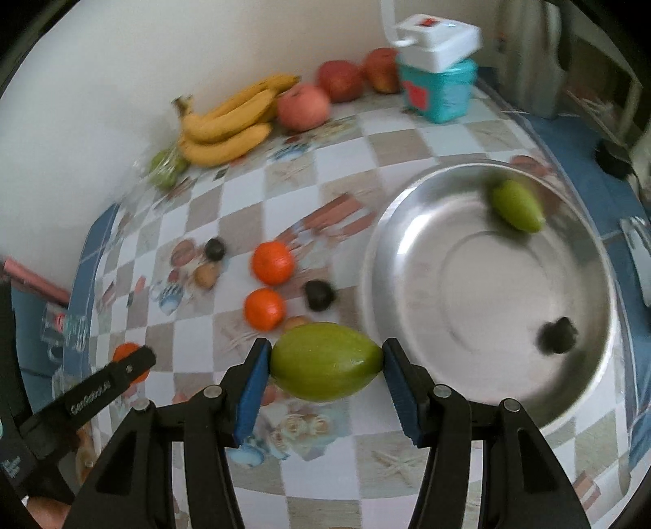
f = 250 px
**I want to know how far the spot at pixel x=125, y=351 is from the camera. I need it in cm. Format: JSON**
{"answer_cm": 15.4}

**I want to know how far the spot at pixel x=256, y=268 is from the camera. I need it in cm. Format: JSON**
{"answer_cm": 21.2}

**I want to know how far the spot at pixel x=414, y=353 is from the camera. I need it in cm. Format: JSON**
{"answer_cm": 17.4}

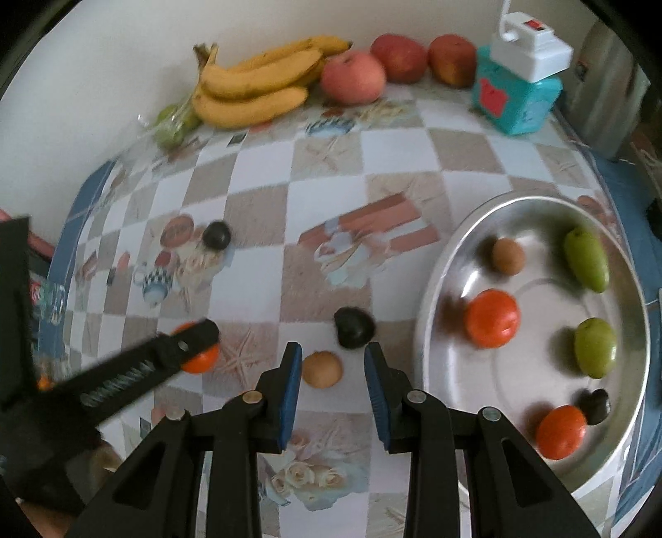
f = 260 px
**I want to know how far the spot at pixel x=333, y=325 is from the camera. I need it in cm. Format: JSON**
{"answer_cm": 17.2}

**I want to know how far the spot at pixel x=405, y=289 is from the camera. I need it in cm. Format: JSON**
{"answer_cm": 16.9}

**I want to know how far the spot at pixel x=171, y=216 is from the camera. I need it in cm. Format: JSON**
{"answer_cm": 24.3}

